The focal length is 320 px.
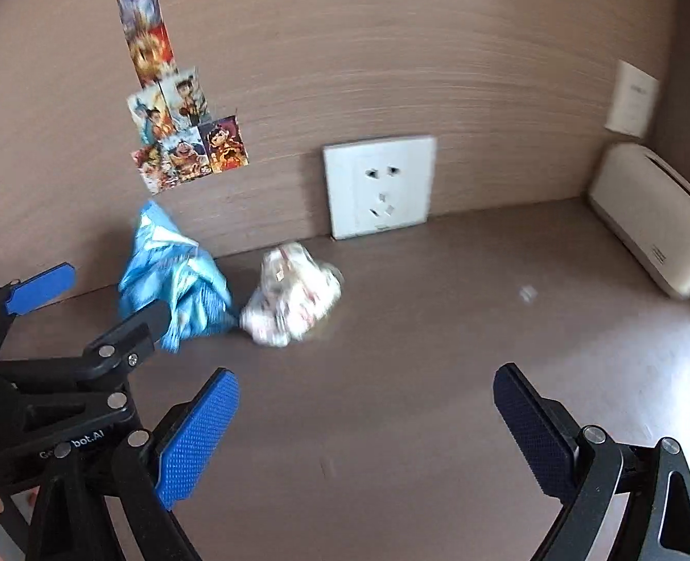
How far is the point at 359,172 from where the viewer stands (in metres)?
0.23

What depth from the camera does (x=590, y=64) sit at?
169 mm

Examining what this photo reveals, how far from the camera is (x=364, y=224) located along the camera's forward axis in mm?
265

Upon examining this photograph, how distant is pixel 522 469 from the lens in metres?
0.14

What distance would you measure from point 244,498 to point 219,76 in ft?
0.83

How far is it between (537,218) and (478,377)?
19.3 cm

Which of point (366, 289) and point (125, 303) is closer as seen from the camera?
point (125, 303)

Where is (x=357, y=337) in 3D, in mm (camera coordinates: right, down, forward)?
(8, 38, 209)

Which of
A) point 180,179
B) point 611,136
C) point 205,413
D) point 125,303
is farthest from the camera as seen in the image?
point 611,136

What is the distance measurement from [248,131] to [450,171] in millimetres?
167

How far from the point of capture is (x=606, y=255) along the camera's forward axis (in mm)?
239

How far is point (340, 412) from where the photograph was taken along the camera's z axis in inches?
6.94

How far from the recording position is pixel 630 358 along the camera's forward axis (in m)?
0.17

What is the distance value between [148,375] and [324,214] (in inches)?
7.56

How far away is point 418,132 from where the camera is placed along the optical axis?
21.8 centimetres

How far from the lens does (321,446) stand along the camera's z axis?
0.16m

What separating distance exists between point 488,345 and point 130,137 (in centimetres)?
29.0

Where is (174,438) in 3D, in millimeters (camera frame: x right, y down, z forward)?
(-47, 42, 69)

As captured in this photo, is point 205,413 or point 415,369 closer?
point 205,413

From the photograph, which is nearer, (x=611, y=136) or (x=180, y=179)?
(x=180, y=179)

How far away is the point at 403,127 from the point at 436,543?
10.63 inches

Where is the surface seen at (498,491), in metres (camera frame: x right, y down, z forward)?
(0.084, 0.119, 0.133)

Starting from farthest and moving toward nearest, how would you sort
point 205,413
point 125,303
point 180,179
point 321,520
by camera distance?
point 180,179, point 125,303, point 321,520, point 205,413
